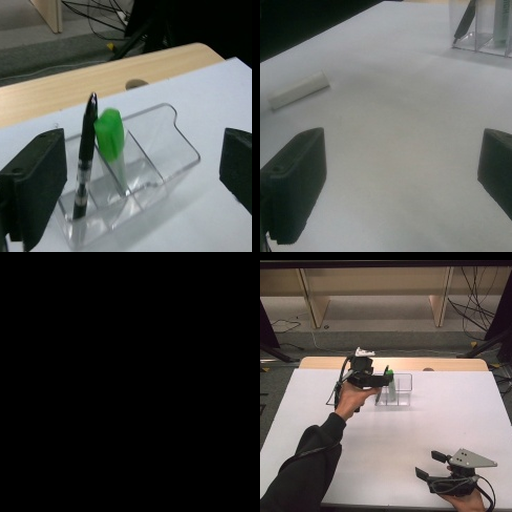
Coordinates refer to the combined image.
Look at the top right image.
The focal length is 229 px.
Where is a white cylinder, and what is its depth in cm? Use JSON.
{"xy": [298, 90], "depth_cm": 32.8}
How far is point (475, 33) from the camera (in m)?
0.302
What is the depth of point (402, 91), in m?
0.291
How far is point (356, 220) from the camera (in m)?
0.178
